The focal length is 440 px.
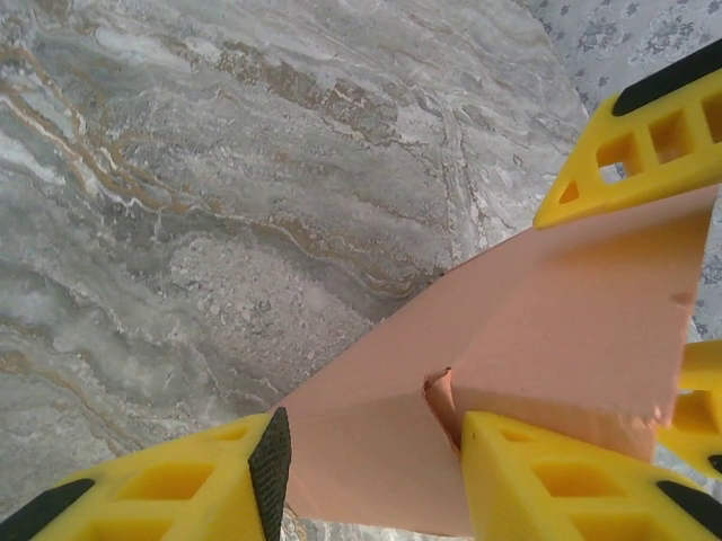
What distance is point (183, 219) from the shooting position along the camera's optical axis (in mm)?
181

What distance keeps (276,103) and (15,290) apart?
0.150 m

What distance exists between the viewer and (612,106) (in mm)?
112

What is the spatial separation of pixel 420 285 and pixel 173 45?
0.570ft

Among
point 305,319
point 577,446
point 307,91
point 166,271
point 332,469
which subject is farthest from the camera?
point 307,91

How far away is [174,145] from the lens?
19.0 cm

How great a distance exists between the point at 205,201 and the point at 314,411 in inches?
4.25

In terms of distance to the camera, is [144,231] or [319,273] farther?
[319,273]

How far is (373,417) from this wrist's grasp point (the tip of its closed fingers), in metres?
0.015

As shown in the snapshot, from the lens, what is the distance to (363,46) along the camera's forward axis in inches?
11.89

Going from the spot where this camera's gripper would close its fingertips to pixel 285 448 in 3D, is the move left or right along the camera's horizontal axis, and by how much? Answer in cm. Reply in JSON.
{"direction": "left", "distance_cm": 1.8}

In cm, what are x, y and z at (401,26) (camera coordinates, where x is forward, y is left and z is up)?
(34.3, -2.7, 19.1)

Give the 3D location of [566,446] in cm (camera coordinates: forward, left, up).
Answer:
(7.2, -3.3, -2.9)

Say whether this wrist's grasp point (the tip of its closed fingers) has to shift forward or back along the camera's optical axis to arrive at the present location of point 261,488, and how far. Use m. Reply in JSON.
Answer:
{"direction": "back", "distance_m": 0.019}

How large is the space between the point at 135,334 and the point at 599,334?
0.145 meters

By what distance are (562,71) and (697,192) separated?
49.1cm

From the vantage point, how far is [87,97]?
0.571 feet

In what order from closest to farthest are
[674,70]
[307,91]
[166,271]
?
[674,70] < [166,271] < [307,91]

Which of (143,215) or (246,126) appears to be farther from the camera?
(246,126)

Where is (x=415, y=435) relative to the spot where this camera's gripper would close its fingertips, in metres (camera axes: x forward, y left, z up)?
(0.007, -0.010, -0.002)

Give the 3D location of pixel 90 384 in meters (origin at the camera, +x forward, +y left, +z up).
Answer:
(0.142, 0.089, -0.037)

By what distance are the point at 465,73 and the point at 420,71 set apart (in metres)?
0.067

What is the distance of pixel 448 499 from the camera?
0.105 meters

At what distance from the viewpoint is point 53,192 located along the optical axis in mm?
155

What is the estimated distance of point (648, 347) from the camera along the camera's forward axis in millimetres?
80

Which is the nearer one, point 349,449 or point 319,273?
point 349,449

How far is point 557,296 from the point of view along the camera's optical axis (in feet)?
0.361
